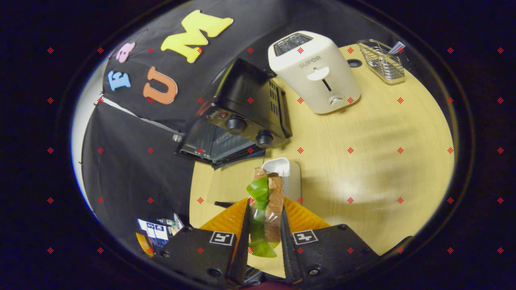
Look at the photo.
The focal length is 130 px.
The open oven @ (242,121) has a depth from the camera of 21.5cm.
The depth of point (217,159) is 45.7cm.
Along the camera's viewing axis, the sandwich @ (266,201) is 11.2cm out.
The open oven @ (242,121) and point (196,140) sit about 31.4cm from each other.
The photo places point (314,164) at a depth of 23.8cm.
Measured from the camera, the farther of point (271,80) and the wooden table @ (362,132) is point (271,80).
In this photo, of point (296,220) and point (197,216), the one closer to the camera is point (296,220).
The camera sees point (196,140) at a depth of 45.0cm.
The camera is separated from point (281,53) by 17.4cm.
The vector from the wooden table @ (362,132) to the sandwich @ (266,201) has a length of 21.8cm.
